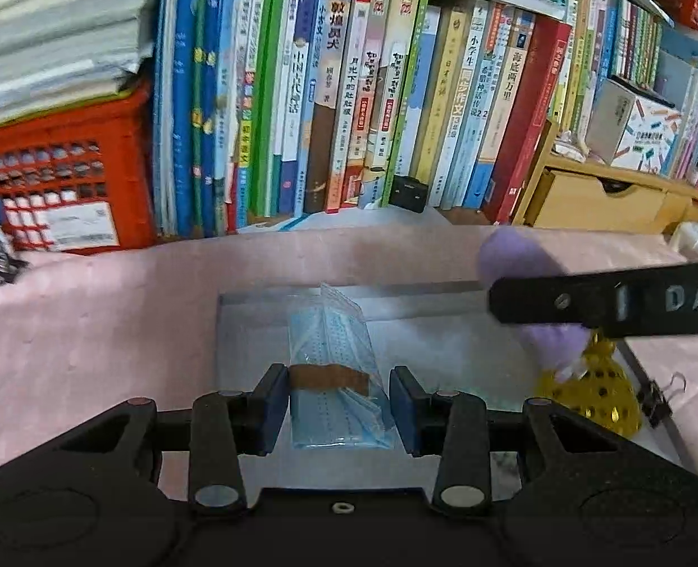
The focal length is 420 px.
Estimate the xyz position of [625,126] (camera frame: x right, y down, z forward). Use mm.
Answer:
(319, -178, 381)

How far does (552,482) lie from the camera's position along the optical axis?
2.32 inches

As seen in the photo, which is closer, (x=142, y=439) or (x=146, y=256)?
(x=142, y=439)

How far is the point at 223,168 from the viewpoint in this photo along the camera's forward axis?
31.9cm

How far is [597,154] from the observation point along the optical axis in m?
0.431

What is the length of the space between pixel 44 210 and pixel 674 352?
58.9cm

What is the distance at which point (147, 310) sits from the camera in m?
0.274

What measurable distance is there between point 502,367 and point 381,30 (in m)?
0.279

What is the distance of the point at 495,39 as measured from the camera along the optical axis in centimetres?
32.1

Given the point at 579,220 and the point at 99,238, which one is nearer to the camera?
the point at 99,238

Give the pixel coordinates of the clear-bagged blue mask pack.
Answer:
[331, 346]

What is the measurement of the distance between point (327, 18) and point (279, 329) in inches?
9.32

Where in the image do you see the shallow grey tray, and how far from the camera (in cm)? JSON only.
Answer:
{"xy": [233, 324], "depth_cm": 26.8}

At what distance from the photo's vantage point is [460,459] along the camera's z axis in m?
0.072

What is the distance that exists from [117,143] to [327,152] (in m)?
0.186

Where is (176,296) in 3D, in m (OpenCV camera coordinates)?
(-0.126, 0.010, 0.288)

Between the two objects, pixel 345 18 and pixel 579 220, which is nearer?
pixel 345 18

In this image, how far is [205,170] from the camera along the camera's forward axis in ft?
1.029

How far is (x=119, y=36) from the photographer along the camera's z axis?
19.8 centimetres
